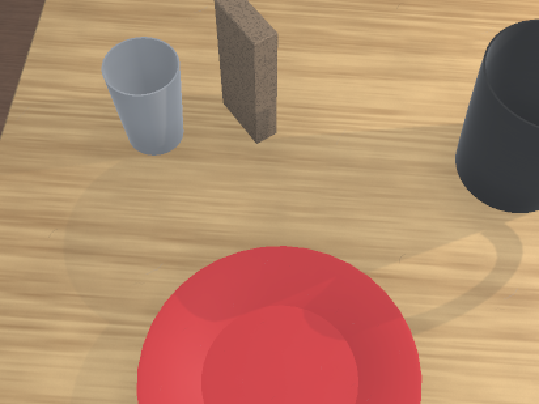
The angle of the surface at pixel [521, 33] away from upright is 2 deg.
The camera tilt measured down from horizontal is 59 deg.
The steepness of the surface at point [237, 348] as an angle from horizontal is 0 deg.
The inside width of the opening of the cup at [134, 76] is 50 millimeters.
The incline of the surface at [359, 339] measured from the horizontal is 24 deg.
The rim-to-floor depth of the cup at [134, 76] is 69 millimeters.
